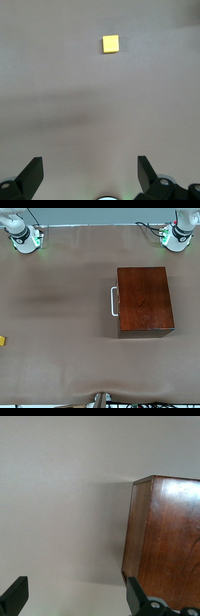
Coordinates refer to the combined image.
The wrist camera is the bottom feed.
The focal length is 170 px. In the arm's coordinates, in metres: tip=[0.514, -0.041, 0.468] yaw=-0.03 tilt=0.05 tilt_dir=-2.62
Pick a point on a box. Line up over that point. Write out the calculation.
Box: pixel (182, 546)
Spot straight below the gripper: (90, 524)
Error right in the image ≈ 0.233 m
Error up in the image ≈ -0.031 m
Image right, in the arm's axes = (cos(yaw), sin(yaw)) = (cos(-0.03), sin(-0.03)) = (1.000, -0.030)
Image up, in the arm's axes = (-sin(yaw), cos(yaw)) = (0.030, 1.000)
Move = error right × image right + error up × image up = 0.233 × (1.000, -0.030) + (-0.031) × (0.030, 1.000) = (0.232, -0.038) m
Goal = tip + move = (0.514, -0.041) + (0.232, -0.038) = (0.746, -0.079) m
Distance to move = √(0.232² + (-0.038)²) = 0.235 m
Lined up before moving (within 0.02 m)? 0.235 ≥ 0.02, so no
